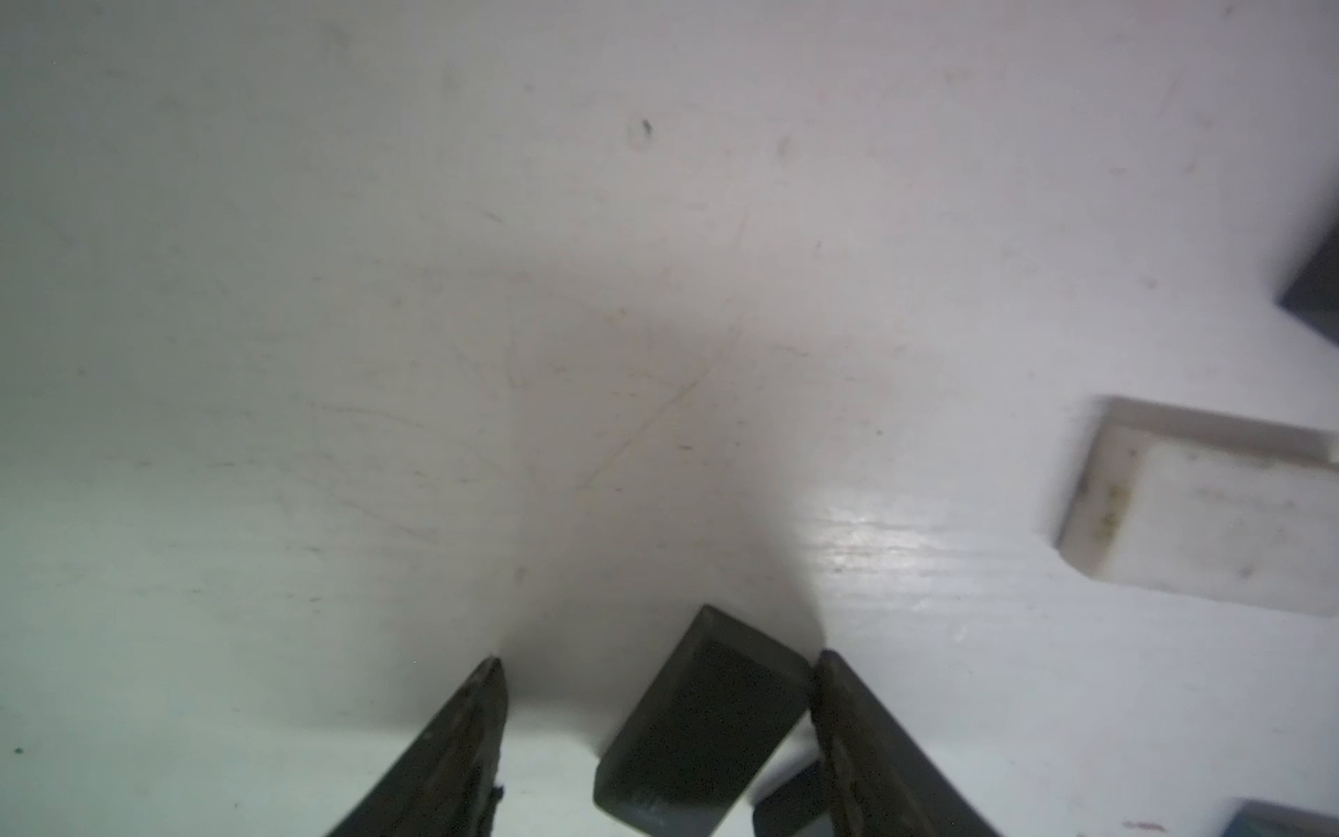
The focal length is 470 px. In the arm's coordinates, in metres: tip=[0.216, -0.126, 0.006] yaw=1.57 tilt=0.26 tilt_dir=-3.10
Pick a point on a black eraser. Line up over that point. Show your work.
Black eraser: pixel (722, 704)
Going straight down, the gripper lands at: (662, 679)
Offset right in the image: about 0.012 m
Offset up in the image: about 0.001 m
Image right, in the arm's axes = (cos(yaw), sin(yaw)) = (cos(1.57), sin(1.57)) = (0.001, 1.000)
Image up, in the arm's axes = (-sin(yaw), cos(yaw)) = (-1.000, 0.001)
Move = offset right * image right + offset up * image up = 0.012 * (0.001, 1.000) + 0.001 * (-1.000, 0.001) = (-0.001, 0.012) m
New position = tip + move = (0.216, -0.126) + (-0.001, 0.012) = (0.215, -0.114) m
Distance to move = sqrt((-0.001)^2 + 0.012^2) = 0.012 m
Lined up before moving (within 0.02 m)? 0.012 < 0.02, so yes
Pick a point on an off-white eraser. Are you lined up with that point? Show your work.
Off-white eraser: pixel (1197, 518)
Going straight down, the gripper lands at: (662, 679)
Offset right in the image: about 0.087 m
Offset up in the image: about 0.038 m
Image right, in the arm's axes = (cos(yaw), sin(yaw)) = (cos(1.57), sin(1.57)) = (0.001, 1.000)
Image up, in the arm's axes = (-sin(yaw), cos(yaw)) = (-1.000, 0.001)
Move = offset right * image right + offset up * image up = 0.087 * (0.001, 1.000) + 0.038 * (-1.000, 0.001) = (-0.038, 0.087) m
New position = tip + move = (0.216, -0.126) + (-0.038, 0.087) = (0.178, -0.039) m
Distance to move = sqrt((-0.038)^2 + 0.087^2) = 0.095 m
Lined up (within 0.02 m)? 0.095 >= 0.02, so no
